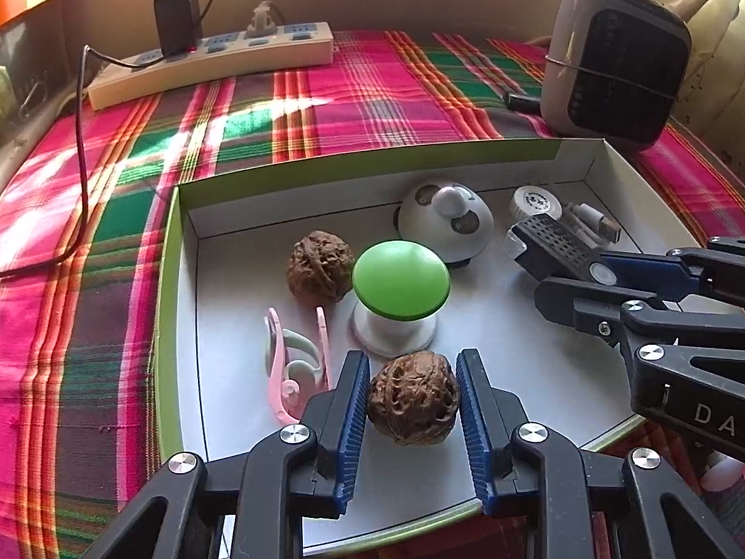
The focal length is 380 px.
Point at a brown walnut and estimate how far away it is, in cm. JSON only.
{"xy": [412, 396], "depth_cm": 10.0}
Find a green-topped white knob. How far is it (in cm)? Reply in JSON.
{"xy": [400, 293], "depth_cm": 12.3}
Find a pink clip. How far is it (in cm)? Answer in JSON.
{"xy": [295, 361], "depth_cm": 12.5}
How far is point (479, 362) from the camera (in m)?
0.110
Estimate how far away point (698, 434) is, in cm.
6.3
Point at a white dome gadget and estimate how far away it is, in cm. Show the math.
Location: (446, 221)
Opposite edges: (405, 196), (488, 243)
Apparent size = √((488 - 405)² + (243 - 196)²) = 95 px
True size ≈ 4.4 cm
Depth = focal length · true size / apparent size = 380 · 4.4 / 95 = 17.6 cm
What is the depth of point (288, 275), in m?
0.140
